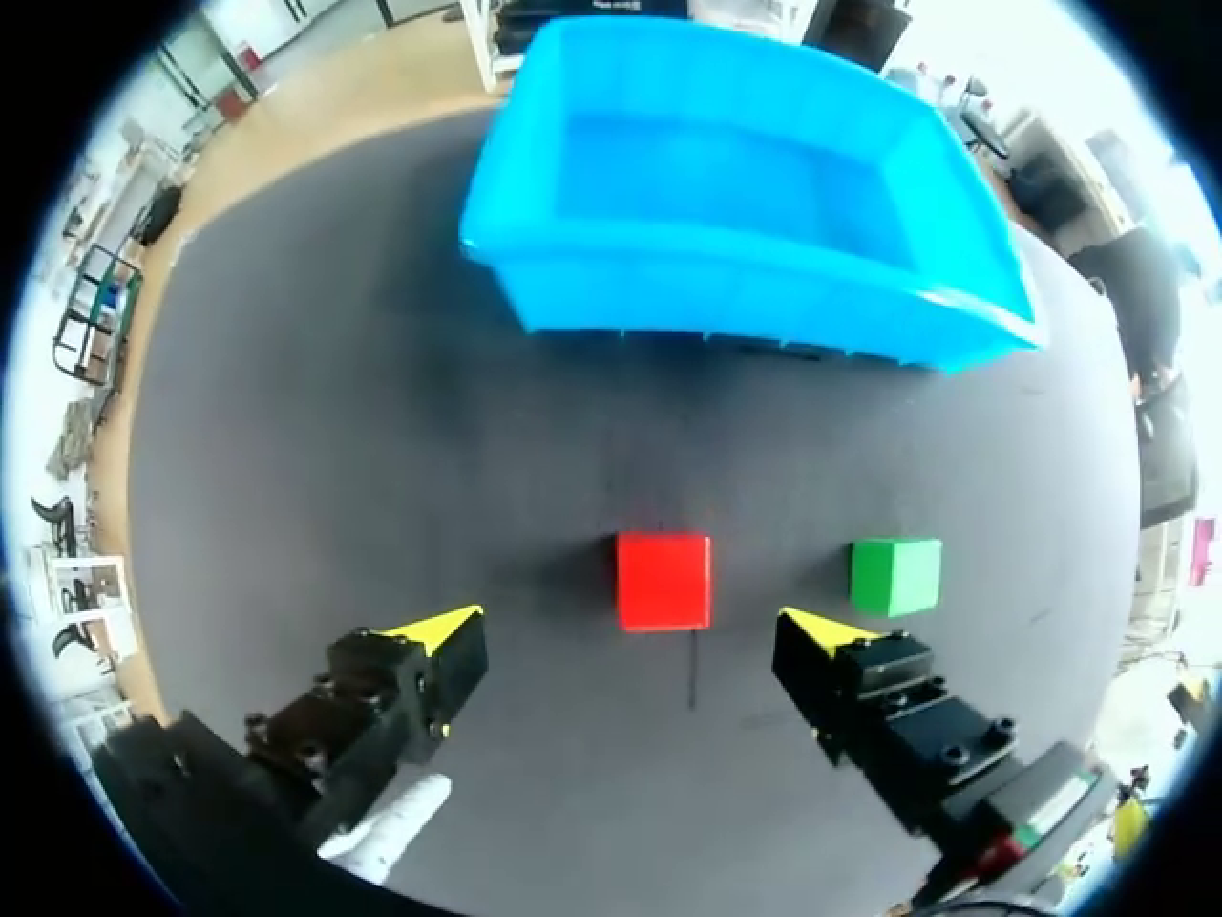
Operator: Find the true width of the red cube at (665, 581). Round it.
Robot: 3 centimeters
Operator: In this picture, how far from the camera is the box? Round it.
Robot: 13 centimeters
Operator: Give me the direct distance from the box at (745, 308) to the green cube at (898, 577). Round it.
Robot: 11 centimeters
